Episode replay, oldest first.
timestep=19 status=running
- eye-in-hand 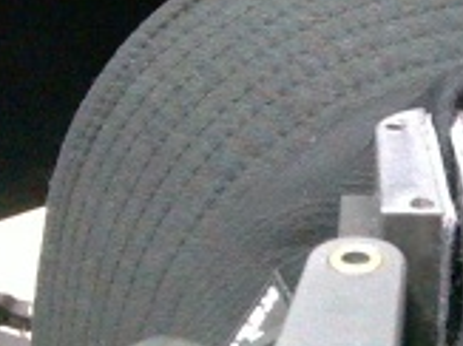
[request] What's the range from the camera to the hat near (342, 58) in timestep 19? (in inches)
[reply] Roughly 5.0 in from the viewpoint.
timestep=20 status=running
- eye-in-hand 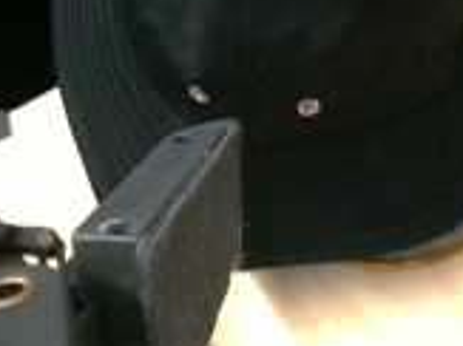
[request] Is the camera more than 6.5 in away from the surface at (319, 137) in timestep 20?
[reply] Yep
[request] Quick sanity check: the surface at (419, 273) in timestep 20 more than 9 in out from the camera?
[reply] Yep
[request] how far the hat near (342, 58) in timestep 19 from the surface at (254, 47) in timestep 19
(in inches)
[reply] The distance is about 0.8 in.
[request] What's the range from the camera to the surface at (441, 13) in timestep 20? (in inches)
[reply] Maybe 8.2 in.
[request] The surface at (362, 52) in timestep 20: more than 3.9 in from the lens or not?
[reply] Yep
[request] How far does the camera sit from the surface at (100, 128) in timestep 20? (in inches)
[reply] Looks like 11.8 in.
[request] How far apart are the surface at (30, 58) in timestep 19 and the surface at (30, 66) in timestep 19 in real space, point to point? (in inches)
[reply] It's about 0.7 in.
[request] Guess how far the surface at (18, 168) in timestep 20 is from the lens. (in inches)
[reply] Maybe 21.2 in.
